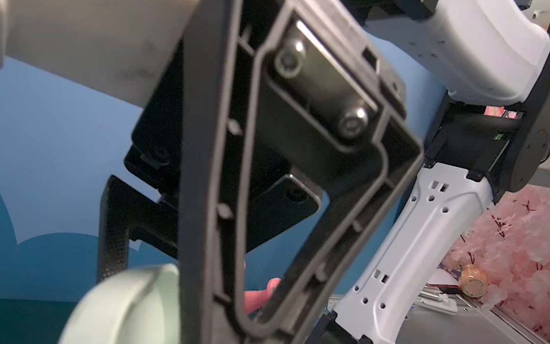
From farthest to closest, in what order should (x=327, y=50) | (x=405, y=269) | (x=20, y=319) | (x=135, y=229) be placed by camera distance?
1. (x=20, y=319)
2. (x=405, y=269)
3. (x=135, y=229)
4. (x=327, y=50)

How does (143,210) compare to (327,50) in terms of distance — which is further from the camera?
(143,210)

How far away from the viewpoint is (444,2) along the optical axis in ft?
0.745

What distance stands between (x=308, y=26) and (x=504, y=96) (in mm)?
300

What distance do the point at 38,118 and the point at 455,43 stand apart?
1.699ft

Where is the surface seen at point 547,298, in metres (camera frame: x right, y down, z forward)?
(0.601, 0.267, 0.737)

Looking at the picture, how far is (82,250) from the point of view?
0.520m

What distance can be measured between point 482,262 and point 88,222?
2.997 feet

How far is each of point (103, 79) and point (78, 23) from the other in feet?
0.055

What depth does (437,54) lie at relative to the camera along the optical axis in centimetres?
26.0

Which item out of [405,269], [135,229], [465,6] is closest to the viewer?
[135,229]

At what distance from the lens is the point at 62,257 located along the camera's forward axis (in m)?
0.514

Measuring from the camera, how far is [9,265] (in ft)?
1.630

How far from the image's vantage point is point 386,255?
351 millimetres

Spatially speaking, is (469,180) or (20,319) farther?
(20,319)

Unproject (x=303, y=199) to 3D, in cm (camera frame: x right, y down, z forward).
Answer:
(1.1, 1.2, 13.3)

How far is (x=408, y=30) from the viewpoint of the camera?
0.246 m

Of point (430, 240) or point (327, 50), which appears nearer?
point (327, 50)

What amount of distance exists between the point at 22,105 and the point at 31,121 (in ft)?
0.074

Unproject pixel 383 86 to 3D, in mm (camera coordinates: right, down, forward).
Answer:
(25, -18, 85)

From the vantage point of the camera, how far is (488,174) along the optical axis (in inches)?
13.08

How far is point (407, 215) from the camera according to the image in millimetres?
358

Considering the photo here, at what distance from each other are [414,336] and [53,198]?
2.262 ft
